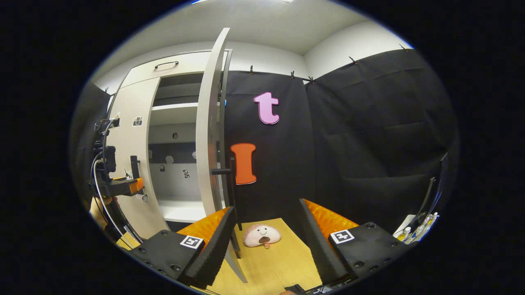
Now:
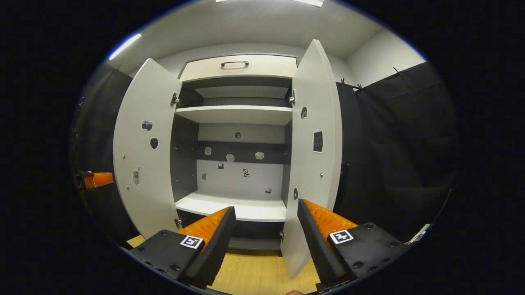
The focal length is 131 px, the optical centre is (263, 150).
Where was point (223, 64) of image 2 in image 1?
[156, 66]
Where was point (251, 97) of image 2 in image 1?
[187, 95]
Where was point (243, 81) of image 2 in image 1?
[173, 80]
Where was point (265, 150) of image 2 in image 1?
hidden
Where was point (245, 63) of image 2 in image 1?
[175, 63]
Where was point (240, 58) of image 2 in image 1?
[173, 58]
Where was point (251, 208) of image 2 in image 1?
[194, 209]
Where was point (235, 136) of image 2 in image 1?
[172, 136]
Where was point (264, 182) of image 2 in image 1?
hidden
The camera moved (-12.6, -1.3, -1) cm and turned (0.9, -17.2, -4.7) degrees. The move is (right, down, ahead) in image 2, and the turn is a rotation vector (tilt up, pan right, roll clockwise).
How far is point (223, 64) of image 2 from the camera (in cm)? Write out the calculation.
Same point in image 1: (156, 66)
Lens distortion: too large to triangulate
Depth by eye ≈ 37.5 cm
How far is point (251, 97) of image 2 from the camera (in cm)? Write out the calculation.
Same point in image 1: (187, 95)
Lens distortion: too large to triangulate
Depth by eye ≈ 64.9 cm
